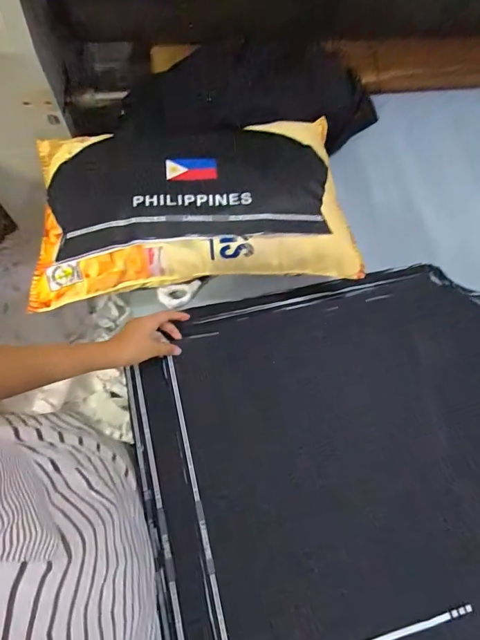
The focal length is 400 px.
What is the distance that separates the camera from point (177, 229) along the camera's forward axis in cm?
56.2

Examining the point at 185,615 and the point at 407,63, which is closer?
the point at 185,615

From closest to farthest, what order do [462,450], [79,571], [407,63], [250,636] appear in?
[79,571] < [250,636] < [462,450] < [407,63]

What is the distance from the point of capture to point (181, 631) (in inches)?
19.32

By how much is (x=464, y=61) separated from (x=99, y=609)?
1.144 meters

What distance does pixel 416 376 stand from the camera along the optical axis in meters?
0.619

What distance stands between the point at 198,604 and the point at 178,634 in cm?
3.9

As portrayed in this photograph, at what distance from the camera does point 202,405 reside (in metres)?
0.605

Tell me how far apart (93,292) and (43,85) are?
18.68 inches

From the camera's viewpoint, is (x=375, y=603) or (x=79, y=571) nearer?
(x=79, y=571)

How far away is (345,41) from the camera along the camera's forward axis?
2.677ft

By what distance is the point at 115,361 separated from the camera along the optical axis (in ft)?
1.718

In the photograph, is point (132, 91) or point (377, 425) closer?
point (377, 425)

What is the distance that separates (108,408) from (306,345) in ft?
2.551

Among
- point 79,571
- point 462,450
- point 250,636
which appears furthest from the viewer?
point 462,450

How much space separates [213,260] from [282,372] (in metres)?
0.206

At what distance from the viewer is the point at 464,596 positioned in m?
0.518

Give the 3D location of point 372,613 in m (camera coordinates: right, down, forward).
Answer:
(0.168, 0.373, 0.504)

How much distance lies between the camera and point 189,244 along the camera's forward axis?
0.571 meters

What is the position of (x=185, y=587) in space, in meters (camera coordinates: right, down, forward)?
(-0.070, 0.344, 0.508)

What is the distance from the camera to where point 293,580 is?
0.527 meters

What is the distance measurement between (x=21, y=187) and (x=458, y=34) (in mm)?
1089

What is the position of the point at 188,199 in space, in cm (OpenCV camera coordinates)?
(-7.4, -17.4, 57.2)
